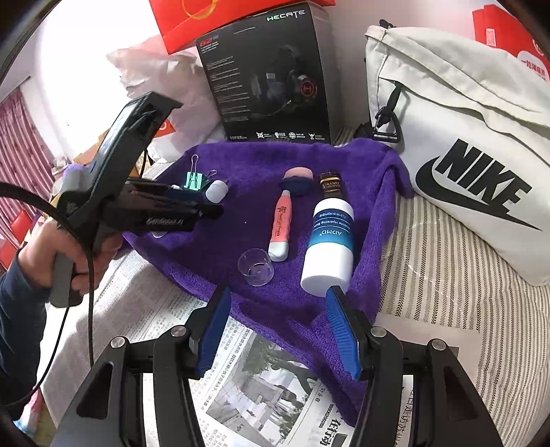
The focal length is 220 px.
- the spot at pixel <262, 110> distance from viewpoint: 12.7 inches
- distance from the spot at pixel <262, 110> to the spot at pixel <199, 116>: 5.1 inches
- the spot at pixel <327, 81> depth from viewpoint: 9.9 inches
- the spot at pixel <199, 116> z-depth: 14.2 inches
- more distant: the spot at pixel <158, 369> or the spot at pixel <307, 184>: The spot at pixel <307, 184>
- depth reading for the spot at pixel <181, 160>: 13.4 inches
